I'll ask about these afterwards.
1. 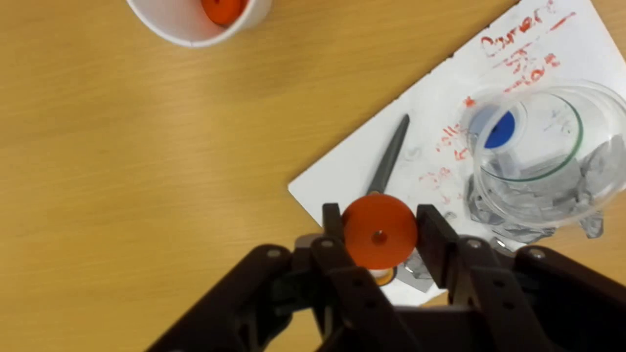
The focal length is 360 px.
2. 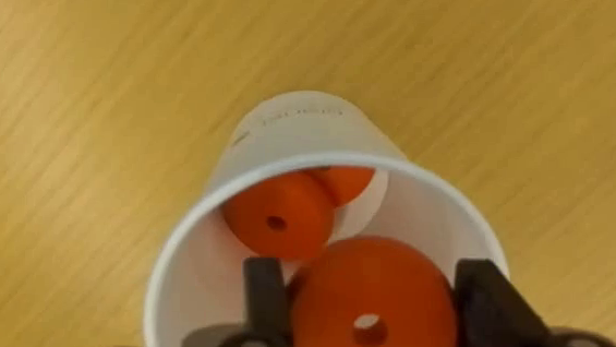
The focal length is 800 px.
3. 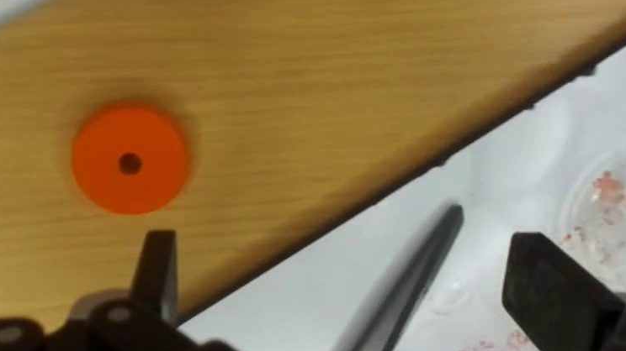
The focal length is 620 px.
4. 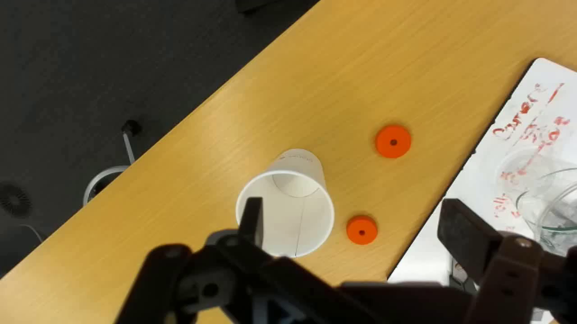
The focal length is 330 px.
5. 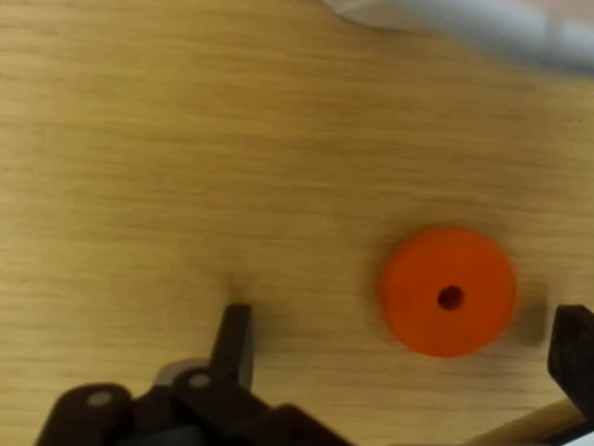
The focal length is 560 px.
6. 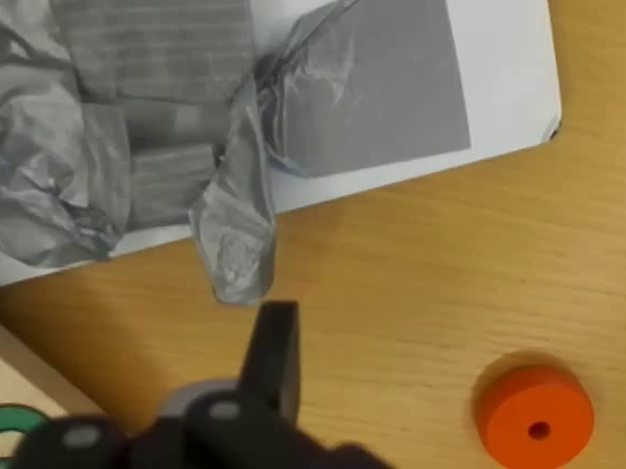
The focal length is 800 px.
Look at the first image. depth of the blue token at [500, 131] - 12.4 in
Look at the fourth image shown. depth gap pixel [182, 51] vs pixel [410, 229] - 38.7 in
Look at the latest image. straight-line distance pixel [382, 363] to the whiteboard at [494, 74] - 3.8 in
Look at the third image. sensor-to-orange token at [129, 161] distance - 7.4 in
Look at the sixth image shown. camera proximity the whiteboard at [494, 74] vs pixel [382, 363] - the whiteboard at [494, 74]
